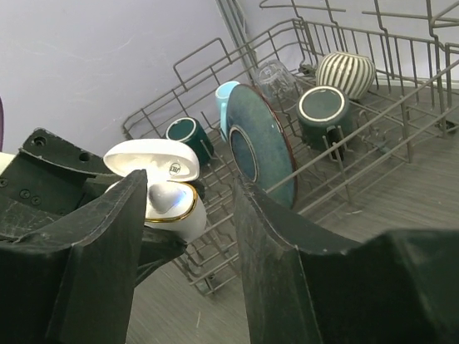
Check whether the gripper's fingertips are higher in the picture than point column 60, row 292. Yes.
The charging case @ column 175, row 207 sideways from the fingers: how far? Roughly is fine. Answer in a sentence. It's 6 mm to the left.
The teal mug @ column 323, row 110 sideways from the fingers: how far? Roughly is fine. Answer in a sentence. It's 209 mm to the right.
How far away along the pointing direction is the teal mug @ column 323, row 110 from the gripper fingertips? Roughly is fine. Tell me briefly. Estimated 295 mm.
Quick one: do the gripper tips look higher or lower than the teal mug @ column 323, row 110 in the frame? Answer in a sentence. The gripper tips are lower in the frame.
